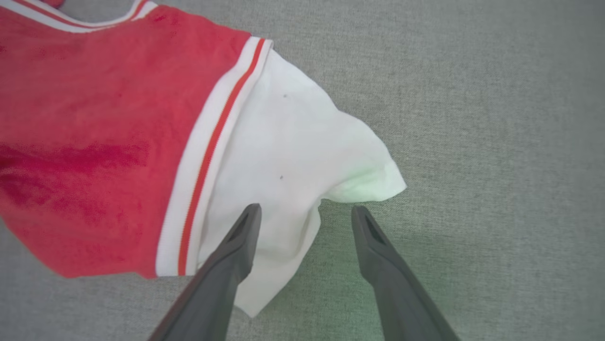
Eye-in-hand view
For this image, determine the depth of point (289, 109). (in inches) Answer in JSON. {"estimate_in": 5.3}
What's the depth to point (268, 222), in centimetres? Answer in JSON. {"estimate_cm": 11.7}
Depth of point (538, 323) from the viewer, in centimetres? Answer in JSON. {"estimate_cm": 12.0}
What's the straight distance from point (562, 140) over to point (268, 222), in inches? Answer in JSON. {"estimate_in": 7.6}
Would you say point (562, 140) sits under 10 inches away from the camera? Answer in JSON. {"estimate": true}
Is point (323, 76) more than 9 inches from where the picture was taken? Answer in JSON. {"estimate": false}
